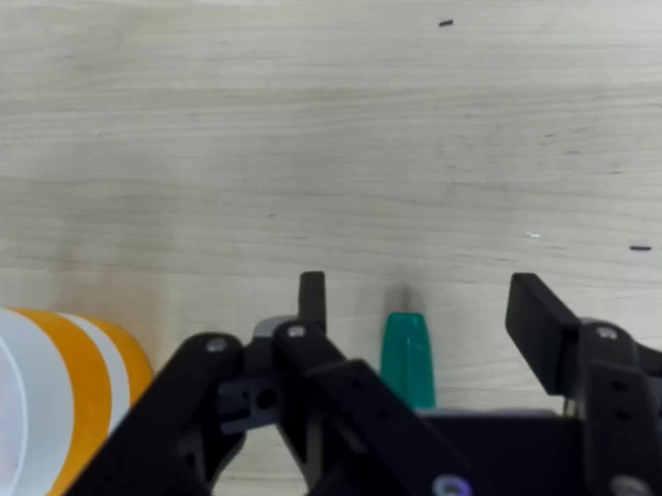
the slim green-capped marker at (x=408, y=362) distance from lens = 19.4 centimetres
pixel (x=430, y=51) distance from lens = 23.0 centimetres
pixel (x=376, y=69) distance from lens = 23.1 centimetres
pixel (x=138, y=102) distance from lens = 23.9 centimetres
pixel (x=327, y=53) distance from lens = 23.4 centimetres
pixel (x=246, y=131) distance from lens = 23.2 centimetres
